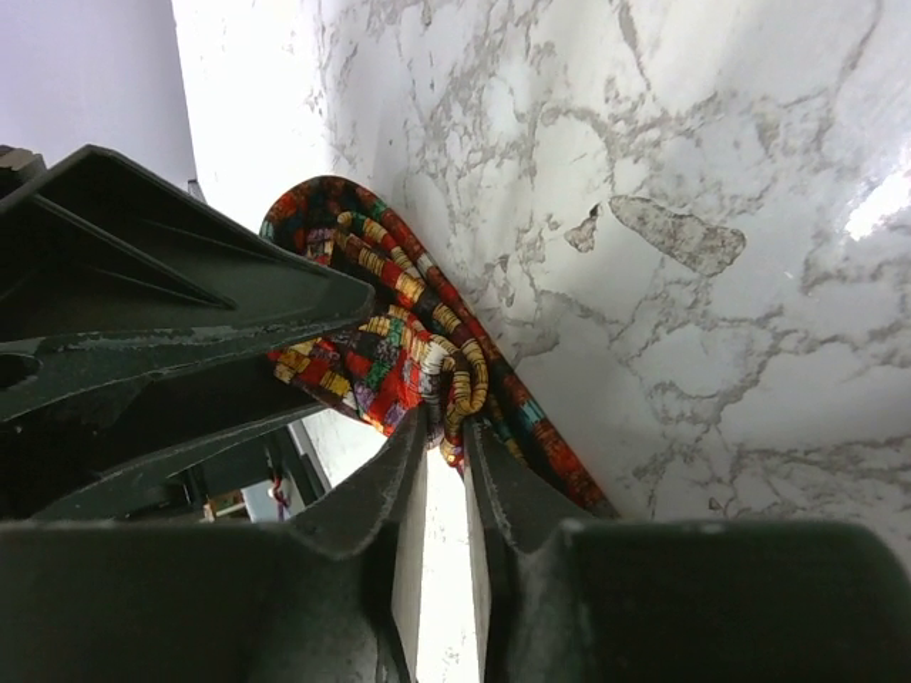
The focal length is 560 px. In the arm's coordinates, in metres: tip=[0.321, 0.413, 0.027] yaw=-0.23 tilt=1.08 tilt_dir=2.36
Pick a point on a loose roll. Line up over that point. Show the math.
Loose roll: pixel (406, 350)
Going straight down, the gripper lands at: (445, 420)
Error right in the picture: about -0.014 m
Error up in the picture: about 0.016 m
Picture right, in the arm's axes = (cos(yaw), sin(yaw)) = (cos(-0.23), sin(-0.23)) = (0.974, -0.228)
Picture up, in the arm's axes = (-sin(yaw), cos(yaw)) = (0.228, 0.974)
Move = error right * picture right + error up * picture up = -0.014 * (0.974, -0.228) + 0.016 * (0.228, 0.974) = (-0.010, 0.019) m
New position = tip + move = (0.321, 0.413) + (-0.010, 0.019) = (0.311, 0.432) m
Length of the move = sqrt((-0.010)^2 + 0.019^2) = 0.021 m
Lined up before moving (within 0.02 m)? 0.021 >= 0.02, so no
